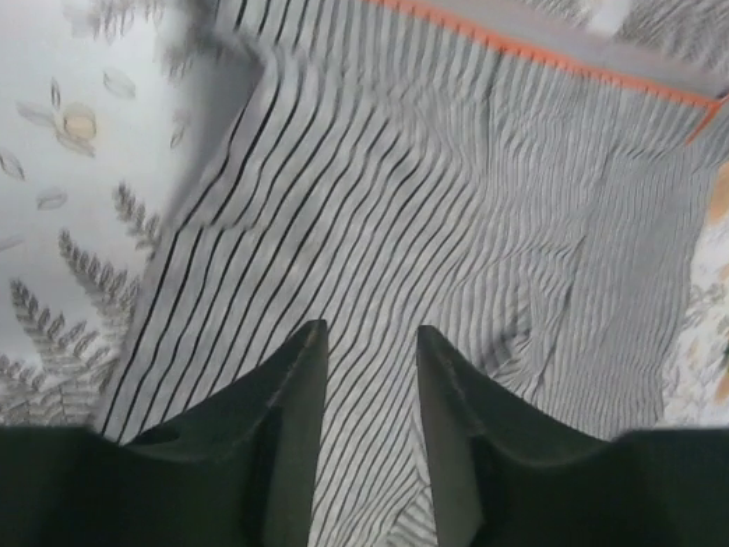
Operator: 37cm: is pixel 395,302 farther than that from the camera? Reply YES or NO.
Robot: NO.
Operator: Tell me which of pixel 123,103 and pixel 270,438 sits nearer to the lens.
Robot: Pixel 270,438.
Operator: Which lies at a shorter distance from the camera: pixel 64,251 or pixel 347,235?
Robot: Pixel 64,251.
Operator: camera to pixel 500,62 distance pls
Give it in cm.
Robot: 20.4cm.
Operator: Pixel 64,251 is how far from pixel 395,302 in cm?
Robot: 12.0cm.
